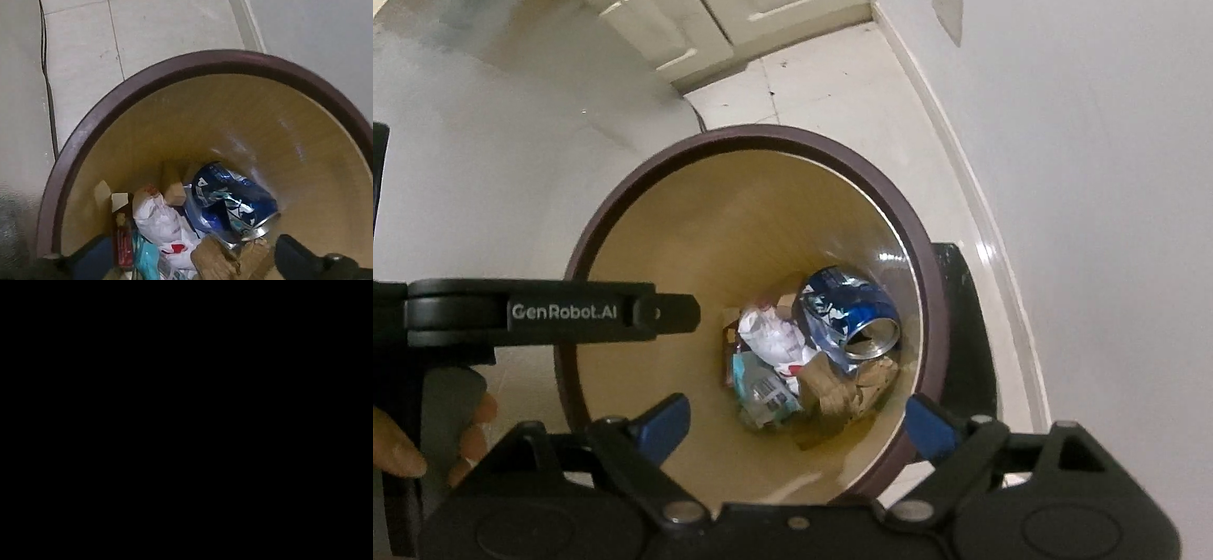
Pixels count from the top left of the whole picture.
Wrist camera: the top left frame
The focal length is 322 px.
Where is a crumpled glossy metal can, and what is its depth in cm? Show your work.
Pixel: (233, 200)
Edge pixels: (198, 171), (269, 228)
Apparent span = √((269 − 198)² + (228 − 171)²) = 91 px
Actual span ≈ 10.5 cm
Distance = focal length × actual span / apparent span = 322 × 10.5 / 91 = 37.2 cm
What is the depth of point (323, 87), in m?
0.20
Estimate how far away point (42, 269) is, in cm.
8.7
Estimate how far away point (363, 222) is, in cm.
22.7
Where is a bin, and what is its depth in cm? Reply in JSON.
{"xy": [337, 153], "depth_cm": 23.4}
